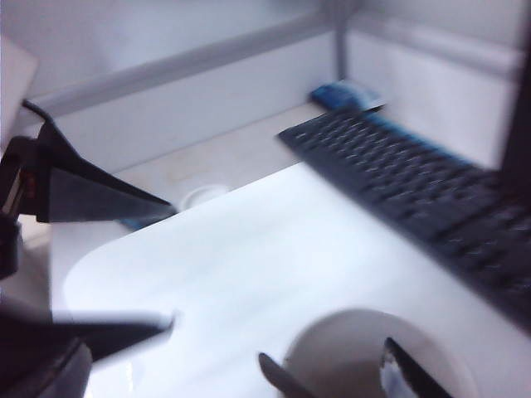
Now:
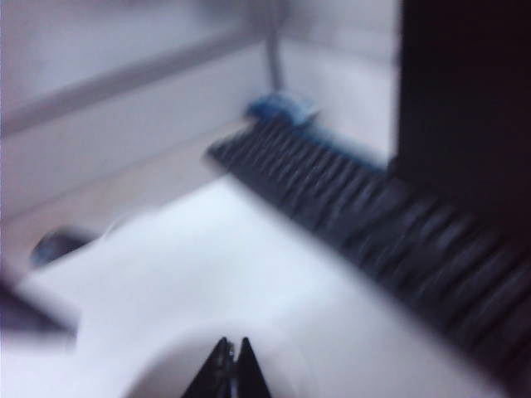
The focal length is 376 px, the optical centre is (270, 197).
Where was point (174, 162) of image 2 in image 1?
[239, 143]
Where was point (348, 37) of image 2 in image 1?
[429, 35]
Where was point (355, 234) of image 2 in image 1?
[438, 230]
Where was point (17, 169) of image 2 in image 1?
[99, 138]
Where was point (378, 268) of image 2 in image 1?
[465, 265]
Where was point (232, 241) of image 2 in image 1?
[310, 225]
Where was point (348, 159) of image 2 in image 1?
[425, 157]
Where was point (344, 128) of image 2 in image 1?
[409, 123]
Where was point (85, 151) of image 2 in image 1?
[159, 126]
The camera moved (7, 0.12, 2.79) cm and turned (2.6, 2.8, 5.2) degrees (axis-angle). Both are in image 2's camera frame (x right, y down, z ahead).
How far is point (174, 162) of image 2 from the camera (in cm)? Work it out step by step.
Same point in image 1: (239, 143)
Lens distortion: small
Corrected for the turn = (239, 143) rotated by (-2.6, -2.8, -5.2) degrees = (217, 164)
Disparity in x = 217 - 174 = 43 px
Pixels from centre = 217 - 270 = -53 px
Depth = (focal length * move right - pixels from centre * move ahead) / disparity = (376 * 7 - (-53) * 2.79) / 43 = (2632 - (-147.87)) / 43 = 2779.87 / 43 = 64.6 cm
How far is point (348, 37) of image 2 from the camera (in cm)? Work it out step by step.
Same point in image 1: (429, 35)
Lens distortion: small
Corrected for the turn = (429, 35) rotated by (-2.6, -2.8, -5.2) degrees = (391, 45)
Disparity in x = 391 - 348 = 43 px
Pixels from centre = 391 - 270 = 121 px
Depth = (focal length * move right - pixels from centre * move ahead) / disparity = (376 * 7 - 121 * 2.79) / 43 = (2632 - 337.59) / 43 = 2294.41 / 43 = 53.4 cm
